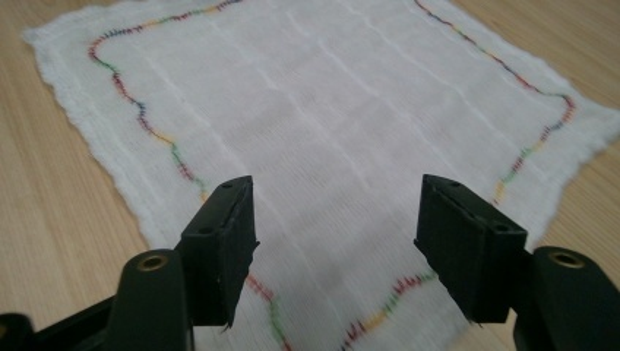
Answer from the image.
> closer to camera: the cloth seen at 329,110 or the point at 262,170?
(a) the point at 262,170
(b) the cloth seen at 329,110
a
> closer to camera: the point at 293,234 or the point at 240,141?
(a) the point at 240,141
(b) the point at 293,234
b
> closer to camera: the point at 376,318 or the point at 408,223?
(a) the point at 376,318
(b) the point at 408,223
a
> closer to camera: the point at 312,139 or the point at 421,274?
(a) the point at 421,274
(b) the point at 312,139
a
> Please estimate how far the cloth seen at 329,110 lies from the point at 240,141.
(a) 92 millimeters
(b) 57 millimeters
b
